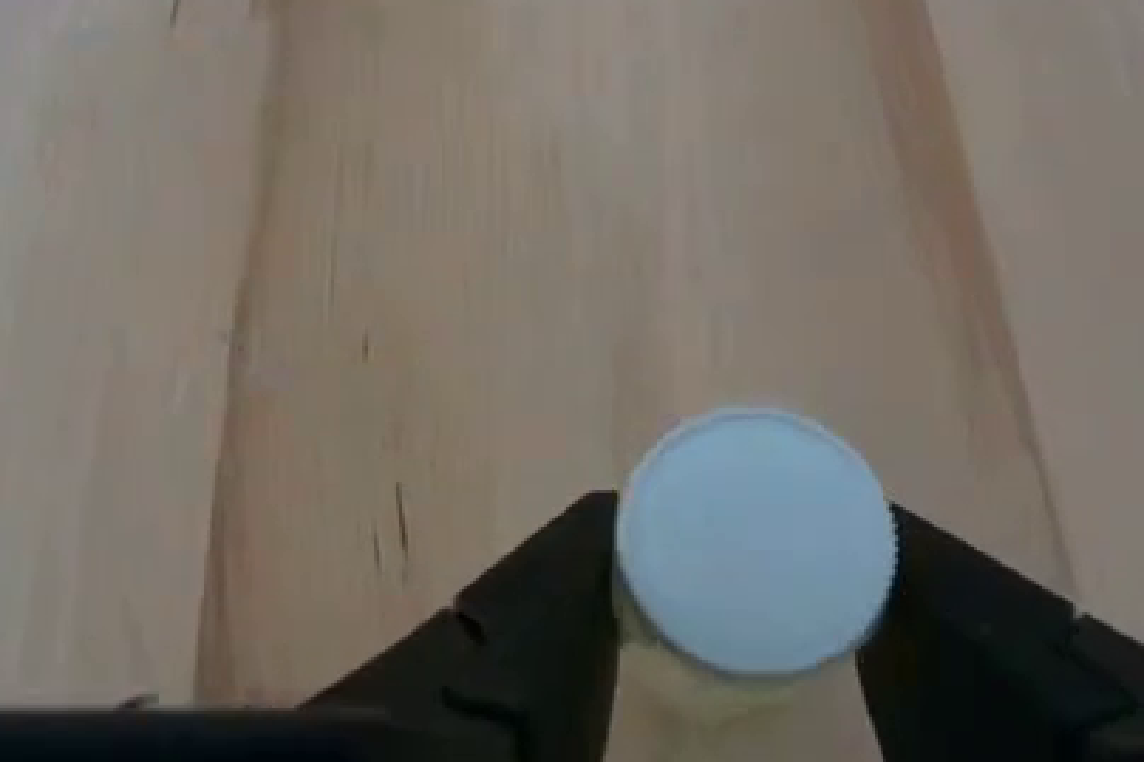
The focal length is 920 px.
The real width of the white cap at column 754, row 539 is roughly 1.0 inches.
